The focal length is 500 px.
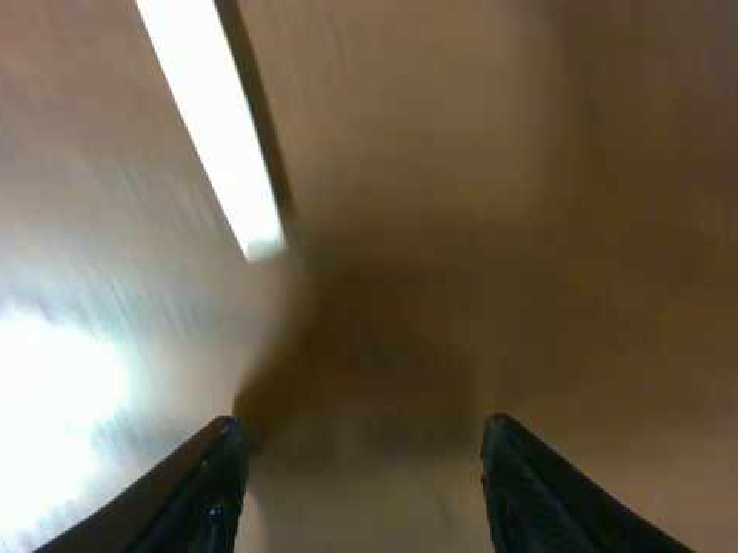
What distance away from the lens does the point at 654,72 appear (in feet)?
0.328

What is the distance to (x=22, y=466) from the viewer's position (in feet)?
0.315

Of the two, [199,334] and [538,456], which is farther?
[199,334]

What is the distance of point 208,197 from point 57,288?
3.3 cm

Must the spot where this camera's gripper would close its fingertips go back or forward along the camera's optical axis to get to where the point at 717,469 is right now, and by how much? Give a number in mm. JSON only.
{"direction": "forward", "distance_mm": 19}

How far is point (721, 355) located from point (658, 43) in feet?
0.221

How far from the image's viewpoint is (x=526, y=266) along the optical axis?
0.102m

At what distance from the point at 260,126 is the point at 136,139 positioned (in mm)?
23

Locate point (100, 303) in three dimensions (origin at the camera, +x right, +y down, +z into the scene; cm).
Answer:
(-5.1, 0.5, 9.4)

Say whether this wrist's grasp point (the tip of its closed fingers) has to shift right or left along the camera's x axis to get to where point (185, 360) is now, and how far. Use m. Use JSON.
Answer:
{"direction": "left", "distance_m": 0.033}

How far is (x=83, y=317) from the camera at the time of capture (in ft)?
0.307

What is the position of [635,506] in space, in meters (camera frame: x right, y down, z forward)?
(0.060, 0.052, 0.113)

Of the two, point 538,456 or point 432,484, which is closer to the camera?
point 538,456

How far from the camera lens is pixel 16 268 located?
9.1 cm

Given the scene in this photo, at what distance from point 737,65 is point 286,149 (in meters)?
0.092

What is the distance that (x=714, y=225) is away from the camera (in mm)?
106

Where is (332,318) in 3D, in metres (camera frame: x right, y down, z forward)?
(-0.007, 0.008, 0.099)

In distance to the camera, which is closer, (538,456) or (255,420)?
(538,456)

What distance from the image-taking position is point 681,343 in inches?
4.28

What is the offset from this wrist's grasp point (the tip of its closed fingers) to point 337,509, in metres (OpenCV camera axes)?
(-0.004, 0.015, 0.010)

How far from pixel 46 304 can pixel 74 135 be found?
0.032 metres

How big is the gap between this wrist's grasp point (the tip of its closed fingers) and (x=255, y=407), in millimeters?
22

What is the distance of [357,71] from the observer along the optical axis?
0.307 ft

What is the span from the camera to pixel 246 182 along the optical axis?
0.093 m
